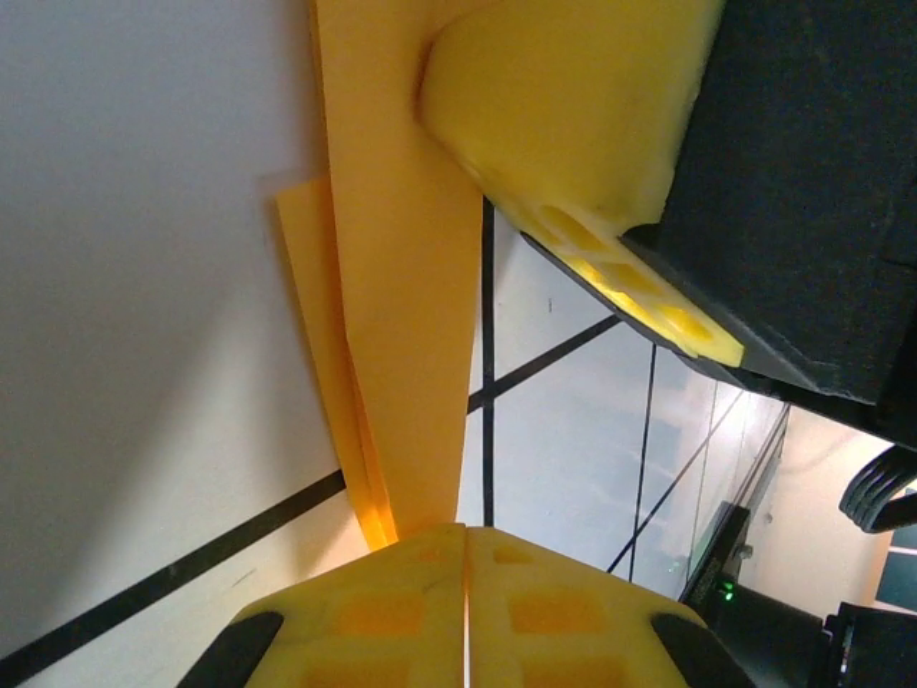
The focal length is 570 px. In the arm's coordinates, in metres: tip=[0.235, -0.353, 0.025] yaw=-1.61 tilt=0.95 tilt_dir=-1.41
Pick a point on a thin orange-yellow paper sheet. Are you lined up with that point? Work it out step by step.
Thin orange-yellow paper sheet: at (406, 222)
Going straight down, the gripper lands at: (412, 529)
Gap right in the picture ≈ 0.001 m
Gap up in the picture ≈ 0.053 m
Picture right, in the arm's axes = (cos(yaw), sin(yaw)) = (cos(-1.61), sin(-1.61)) = (-0.039, -0.999)
Picture up, in the arm's axes = (-sin(yaw), cos(yaw)) = (0.999, -0.039)
Move = gap right × picture right + gap up × picture up = 0.001 × (-0.039, -0.999) + 0.053 × (0.999, -0.039) = (0.053, -0.003) m
Goal = tip + move = (0.235, -0.353) + (0.053, -0.003) = (0.288, -0.356) m
Distance to move = √(0.053² + (-0.003)²) = 0.053 m
Lined up (within 0.02 m)? 0.053 ≥ 0.02, so no
